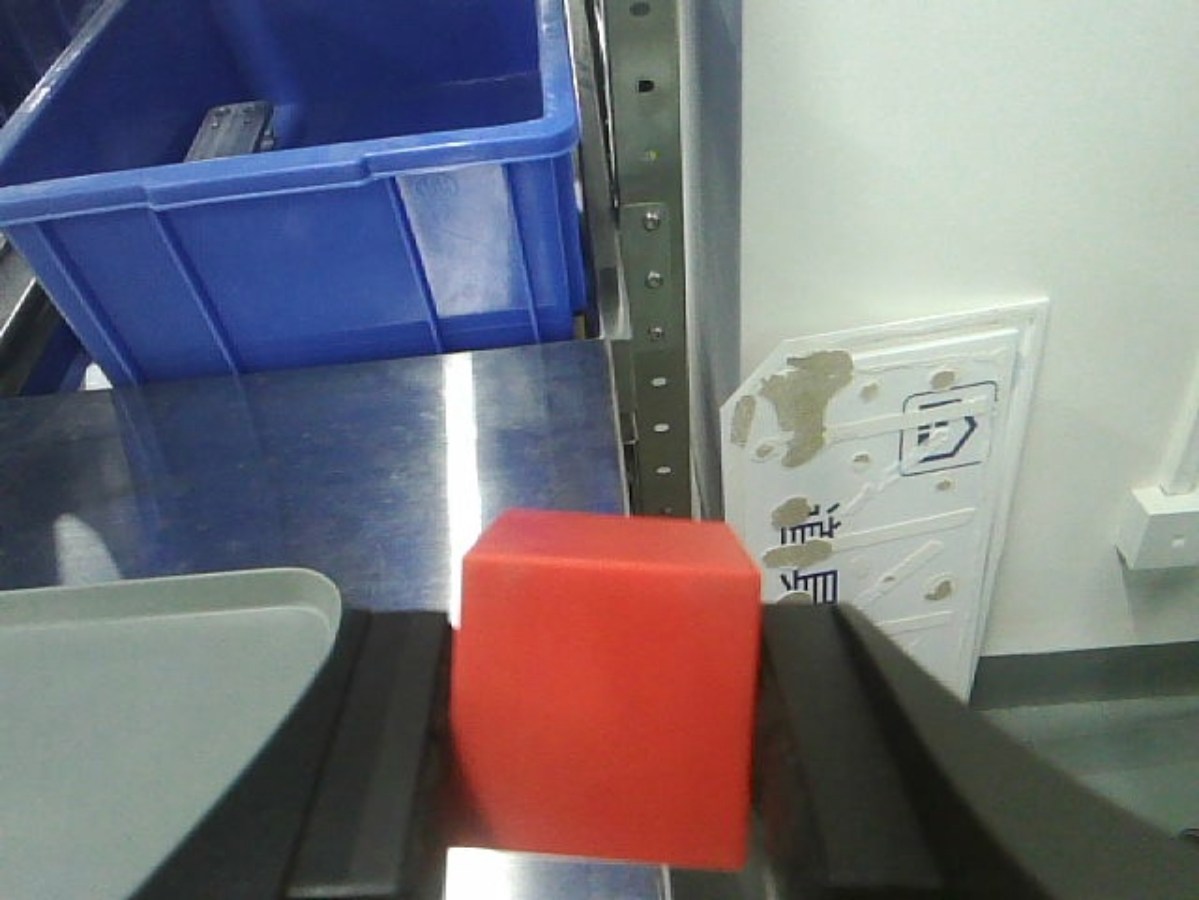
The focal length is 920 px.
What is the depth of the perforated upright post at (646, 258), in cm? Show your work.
Real span ≈ 5.0 cm
Edge pixels: (621, 259), (684, 257)
Span in the image = √((684 - 621)² + (259 - 257)²) = 63 px
Distance = focal length · real span / span in the image = 920 · 5.0 / 63 = 73.0 cm
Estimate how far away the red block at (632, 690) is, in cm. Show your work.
Real span ≈ 3.2 cm
Edge pixels: (449, 680), (756, 697)
Span in the image = √((756 - 449)² + (697 - 680)²) = 307 px
Distance = focal length · real span / span in the image = 920 · 3.2 / 307 = 9.6 cm
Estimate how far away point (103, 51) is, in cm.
67.1
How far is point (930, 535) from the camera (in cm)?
103.0
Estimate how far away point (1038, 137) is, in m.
0.772
